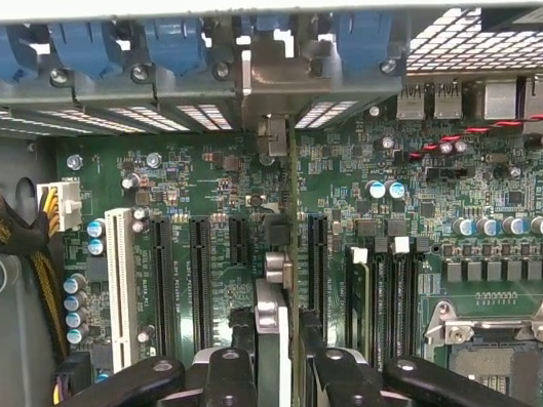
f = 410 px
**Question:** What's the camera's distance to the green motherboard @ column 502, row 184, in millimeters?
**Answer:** About 213 mm from the camera.

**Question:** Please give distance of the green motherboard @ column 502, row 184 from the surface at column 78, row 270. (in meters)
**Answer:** My estimate is 0.227 m.

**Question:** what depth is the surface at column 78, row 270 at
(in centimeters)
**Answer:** That's 21.0 cm.

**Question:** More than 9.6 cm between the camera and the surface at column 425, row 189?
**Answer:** Yes

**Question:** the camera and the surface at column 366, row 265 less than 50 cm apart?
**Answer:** Yes

